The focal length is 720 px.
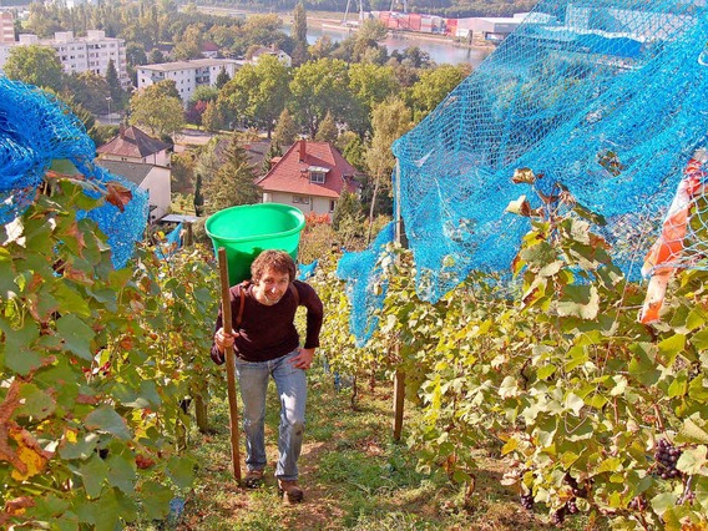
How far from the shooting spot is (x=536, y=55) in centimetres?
272

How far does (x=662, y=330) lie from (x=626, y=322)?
7.3 inches

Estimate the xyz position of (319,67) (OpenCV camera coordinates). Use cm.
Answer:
(-237, -1365, 4940)

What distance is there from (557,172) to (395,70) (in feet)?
187

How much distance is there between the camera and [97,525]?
1603 millimetres

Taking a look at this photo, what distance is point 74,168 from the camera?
5.89 ft

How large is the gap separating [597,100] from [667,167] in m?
0.42

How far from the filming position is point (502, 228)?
2.68 metres

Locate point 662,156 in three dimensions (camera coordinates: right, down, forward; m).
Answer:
(0.79, -0.28, 1.86)

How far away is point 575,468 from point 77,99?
5361 cm

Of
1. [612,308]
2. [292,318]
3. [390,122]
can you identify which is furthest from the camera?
[390,122]

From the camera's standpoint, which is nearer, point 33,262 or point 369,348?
point 33,262

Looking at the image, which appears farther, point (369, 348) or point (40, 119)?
point (369, 348)

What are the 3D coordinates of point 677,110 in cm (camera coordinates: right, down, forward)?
(81, -39, 181)

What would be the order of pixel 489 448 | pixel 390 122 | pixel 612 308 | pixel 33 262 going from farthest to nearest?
pixel 390 122 > pixel 489 448 > pixel 612 308 > pixel 33 262

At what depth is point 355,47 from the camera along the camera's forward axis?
7684 cm

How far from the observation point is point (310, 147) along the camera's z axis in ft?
101

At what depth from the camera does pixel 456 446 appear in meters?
2.96

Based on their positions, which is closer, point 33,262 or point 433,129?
point 33,262

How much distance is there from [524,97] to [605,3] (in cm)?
45

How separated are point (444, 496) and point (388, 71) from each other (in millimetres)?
49658

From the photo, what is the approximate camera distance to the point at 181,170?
116 feet

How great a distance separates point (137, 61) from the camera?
73697 millimetres
